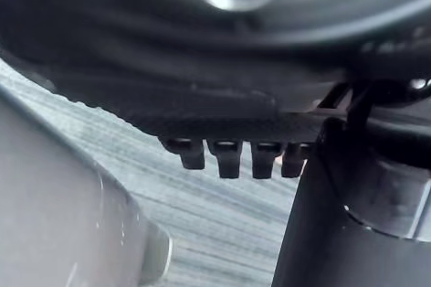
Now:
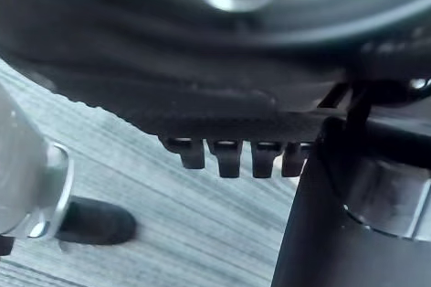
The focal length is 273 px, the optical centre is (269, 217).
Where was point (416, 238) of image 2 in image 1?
on the gripper
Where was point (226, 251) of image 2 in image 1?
[231, 251]
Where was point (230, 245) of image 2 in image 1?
[234, 244]
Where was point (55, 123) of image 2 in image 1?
hidden
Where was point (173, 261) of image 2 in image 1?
[178, 269]
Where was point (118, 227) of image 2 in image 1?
hidden
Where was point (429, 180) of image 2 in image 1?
on the gripper
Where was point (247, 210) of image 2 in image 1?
[246, 207]
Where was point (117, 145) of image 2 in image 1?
[103, 157]
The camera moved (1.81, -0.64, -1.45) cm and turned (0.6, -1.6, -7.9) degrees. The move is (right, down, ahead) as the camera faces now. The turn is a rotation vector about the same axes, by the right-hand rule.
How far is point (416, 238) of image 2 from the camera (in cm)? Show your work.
In image 1: it moves with the camera, so can't triangulate
Estimated depth ≈ 4.0 cm
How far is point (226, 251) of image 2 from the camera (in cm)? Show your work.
In image 1: (231, 251)
Lens distortion: small
Without the rotation = (231, 251) rotated by (-0.6, 1.6, 7.9) degrees = (234, 249)
Shift in x = 234 - 226 = 8 px, too small to triangulate
Estimated depth ≈ 53.8 cm
